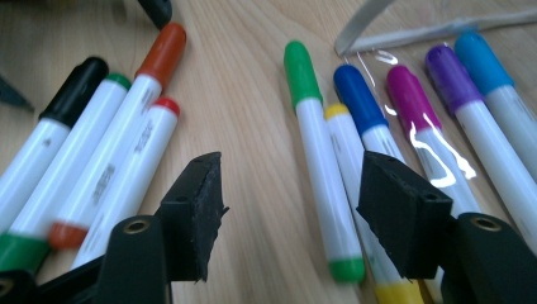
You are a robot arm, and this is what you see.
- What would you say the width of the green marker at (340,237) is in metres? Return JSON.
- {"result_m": 0.013}
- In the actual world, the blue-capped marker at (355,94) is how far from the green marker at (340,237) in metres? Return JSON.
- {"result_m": 0.078}
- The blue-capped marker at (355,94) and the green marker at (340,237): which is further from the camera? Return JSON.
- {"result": "blue-capped marker"}
